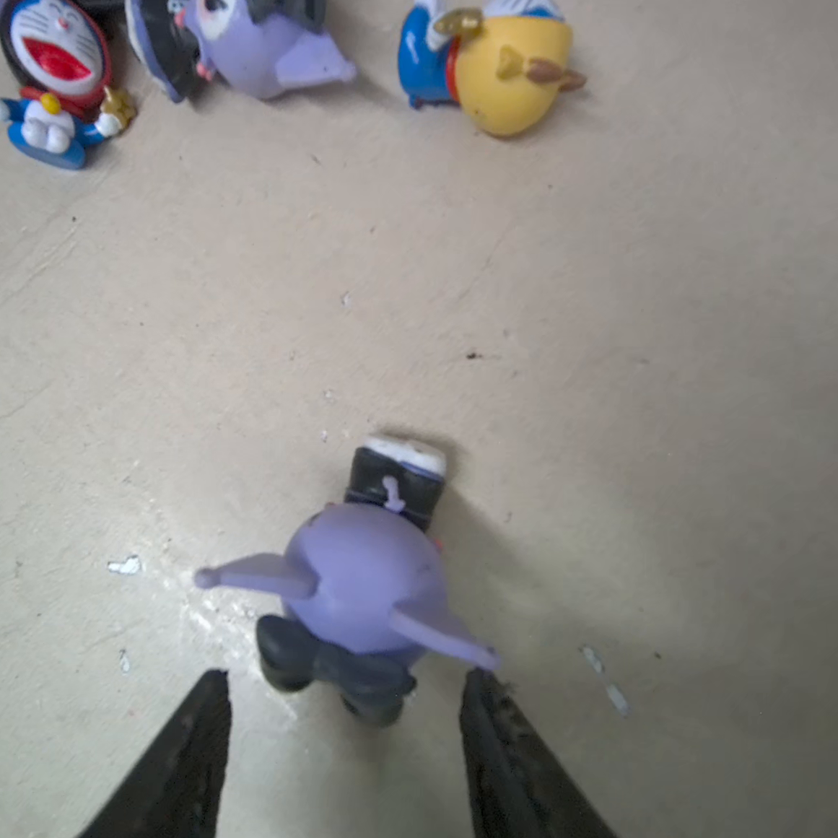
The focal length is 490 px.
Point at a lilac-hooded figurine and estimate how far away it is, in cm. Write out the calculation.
Location: (265, 43)
Edges: (134, 51), (339, 51)
Apparent span = 339 − 134 = 205 px
Real span ≈ 5.8 cm
Depth = focal length × real span ÷ apparent span = 490 × 5.8 ÷ 205 = 13.9 cm
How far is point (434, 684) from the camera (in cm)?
12.1
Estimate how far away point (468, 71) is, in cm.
11.9
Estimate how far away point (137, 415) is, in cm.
14.4
